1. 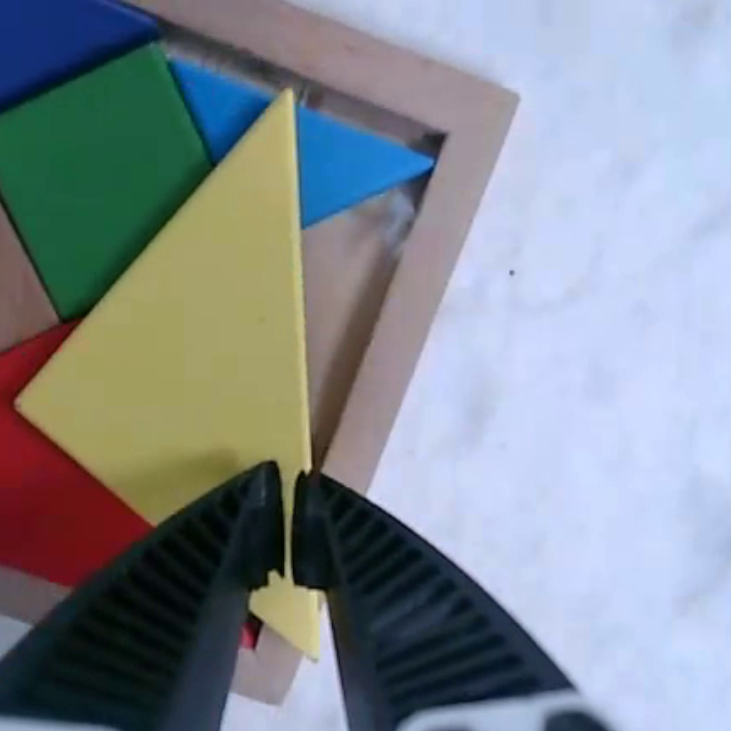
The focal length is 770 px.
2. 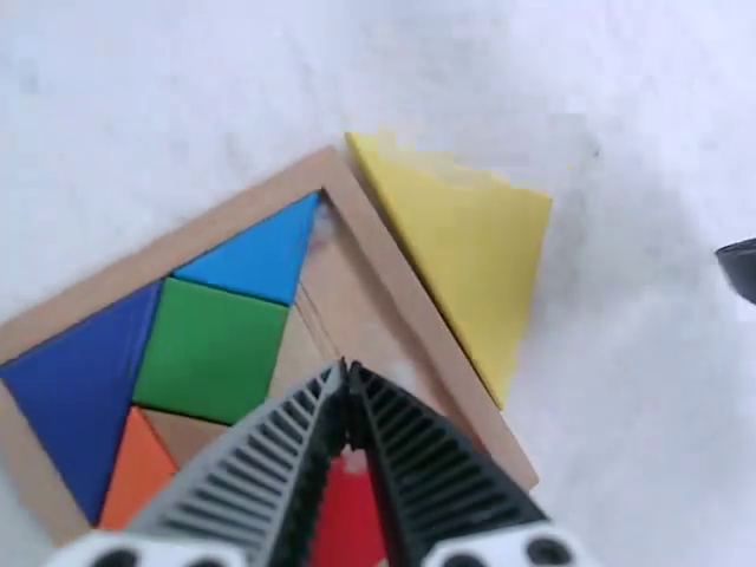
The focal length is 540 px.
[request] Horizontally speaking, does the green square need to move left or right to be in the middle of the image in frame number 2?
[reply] Right.
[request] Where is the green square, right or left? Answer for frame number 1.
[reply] Left.
